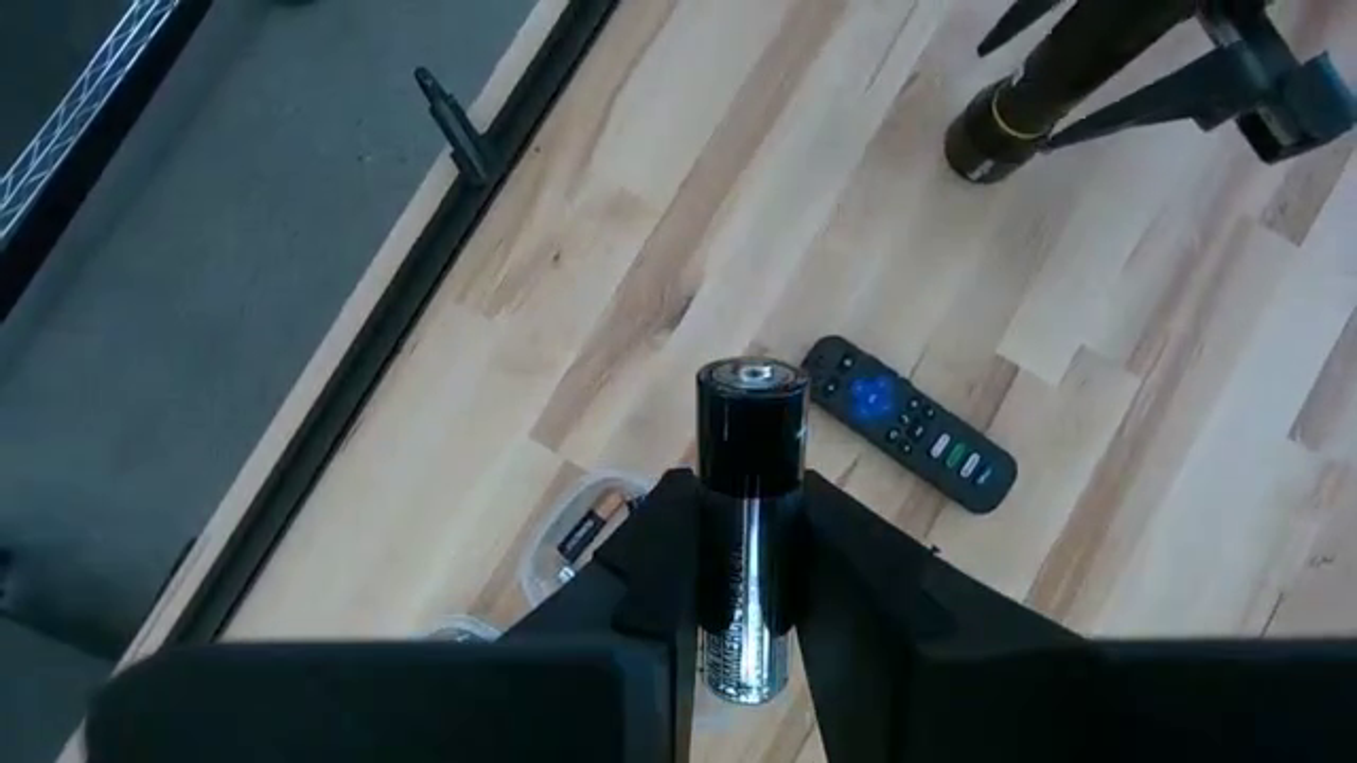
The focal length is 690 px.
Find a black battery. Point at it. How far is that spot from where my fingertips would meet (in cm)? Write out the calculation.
Where the fingertips would meet: pixel (747, 507), depth ≈ 11.0 cm
Black battery: pixel (749, 509), depth ≈ 8.8 cm
Ahead = object depth − fingertip depth = 8.8 − 11.0 = -2.2 cm
Right of the fingertips ≈ -0.2 cm
Down from the fingertips ≈ -0.3 cm
Distance = √(ahead² + right² + down²) = √((-2.2)² + (-0.2)² + (-0.3)²) = 2.2 cm
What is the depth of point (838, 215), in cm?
42.9
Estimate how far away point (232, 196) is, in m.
1.200
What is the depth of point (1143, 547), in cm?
41.1
